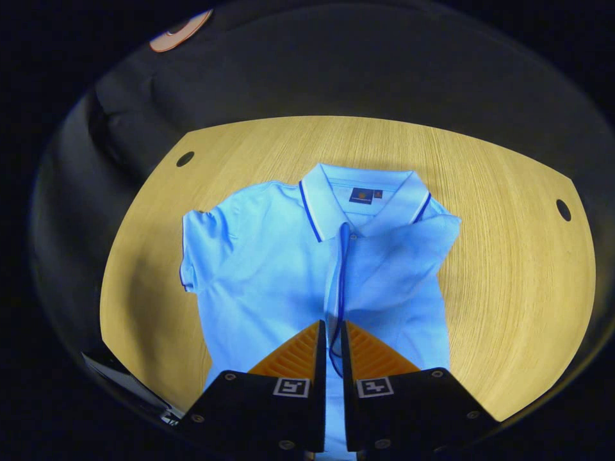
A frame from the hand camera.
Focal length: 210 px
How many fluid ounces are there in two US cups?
There are 16 US fluid ounces in two US cups.

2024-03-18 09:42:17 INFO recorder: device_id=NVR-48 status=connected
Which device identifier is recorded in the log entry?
The recorded device identifier is NVR-48.

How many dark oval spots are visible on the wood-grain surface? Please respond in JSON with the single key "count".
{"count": 2}

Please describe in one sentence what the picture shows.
The picture shows a light blue collared shirt lying on a pale wood-grain surface, with a black and orange two-fingered gripper reaching towards it from the bottom of the view.

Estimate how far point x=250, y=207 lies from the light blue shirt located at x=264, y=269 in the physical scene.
10.7 cm.

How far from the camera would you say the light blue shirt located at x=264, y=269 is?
23.8 cm.

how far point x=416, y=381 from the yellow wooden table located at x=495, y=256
23.4 cm.

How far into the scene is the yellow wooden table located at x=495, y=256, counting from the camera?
17.8 cm.

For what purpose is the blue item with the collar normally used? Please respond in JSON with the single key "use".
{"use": "being worn as clothing on the upper body"}

